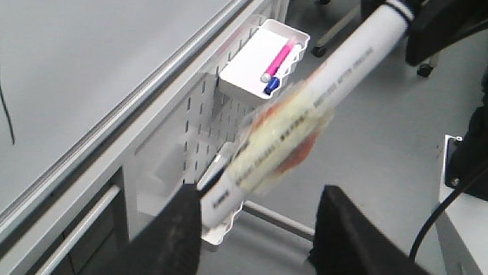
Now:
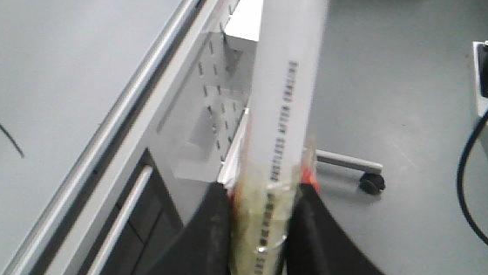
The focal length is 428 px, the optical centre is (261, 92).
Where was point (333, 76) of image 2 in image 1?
hidden
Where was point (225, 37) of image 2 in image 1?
[218, 80]
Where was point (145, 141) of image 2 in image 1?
[122, 159]
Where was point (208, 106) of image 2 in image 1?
[185, 142]
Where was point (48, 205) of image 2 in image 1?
[19, 198]
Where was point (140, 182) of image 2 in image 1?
[106, 199]
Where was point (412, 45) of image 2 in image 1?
[384, 131]
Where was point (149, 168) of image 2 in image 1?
[116, 189]
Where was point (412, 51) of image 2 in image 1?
[383, 136]
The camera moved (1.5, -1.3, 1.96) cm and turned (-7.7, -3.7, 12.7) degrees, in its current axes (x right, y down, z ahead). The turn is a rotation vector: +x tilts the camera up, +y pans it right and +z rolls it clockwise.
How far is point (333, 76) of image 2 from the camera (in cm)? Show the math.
Same point in image 1: hidden, so can't triangulate
Depth by eye ~ 145.3 cm
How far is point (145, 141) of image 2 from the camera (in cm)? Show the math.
Same point in image 1: (122, 159)
Lens distortion: small
Corrected for the turn = (122, 159) rotated by (7.7, 3.7, -12.7) degrees = (165, 126)
Parallax in x = 165 - 145 = 20 px
Pixels from centre = 165 - 261 = -96 px
Depth = (focal length * move right - pixels from centre * move ahead) / parallax = (428 * 1.5 - (-96) * 1.96) / 20 = (642 - (-188.16)) / 20 = 830.16 / 20 = 41.5 cm
